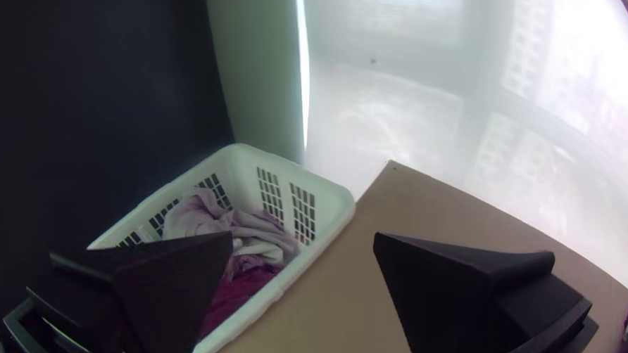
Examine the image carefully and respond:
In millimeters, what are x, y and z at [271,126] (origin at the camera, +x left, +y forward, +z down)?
(187, 1045, -219)

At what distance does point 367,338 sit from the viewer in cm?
27.2

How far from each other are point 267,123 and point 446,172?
0.755 m

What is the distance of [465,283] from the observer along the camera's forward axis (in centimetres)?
5.1

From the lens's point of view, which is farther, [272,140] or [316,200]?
[272,140]

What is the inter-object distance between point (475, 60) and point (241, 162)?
658 millimetres

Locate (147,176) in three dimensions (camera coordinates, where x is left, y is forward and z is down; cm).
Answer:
(75.8, 92.1, -0.2)

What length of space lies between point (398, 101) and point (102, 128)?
3.463ft

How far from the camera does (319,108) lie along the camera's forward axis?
814 mm

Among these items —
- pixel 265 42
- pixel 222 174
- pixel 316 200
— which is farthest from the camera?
pixel 265 42

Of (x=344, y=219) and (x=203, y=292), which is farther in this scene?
(x=344, y=219)

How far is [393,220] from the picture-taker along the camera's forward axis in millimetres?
426

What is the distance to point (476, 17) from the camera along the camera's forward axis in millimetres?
365

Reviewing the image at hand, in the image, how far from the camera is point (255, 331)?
11.12 inches

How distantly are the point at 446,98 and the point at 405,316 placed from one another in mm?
600

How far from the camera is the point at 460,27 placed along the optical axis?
40.2 cm

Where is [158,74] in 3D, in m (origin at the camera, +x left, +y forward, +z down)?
(0.642, 0.792, -0.430)

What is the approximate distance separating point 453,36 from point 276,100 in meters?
0.689

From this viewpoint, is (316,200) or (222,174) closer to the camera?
(316,200)

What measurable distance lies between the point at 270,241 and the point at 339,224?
0.261 meters

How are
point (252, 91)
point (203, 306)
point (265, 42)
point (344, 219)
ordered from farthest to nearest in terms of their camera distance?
point (252, 91)
point (265, 42)
point (344, 219)
point (203, 306)

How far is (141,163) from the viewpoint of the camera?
878 mm

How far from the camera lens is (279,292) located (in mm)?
316
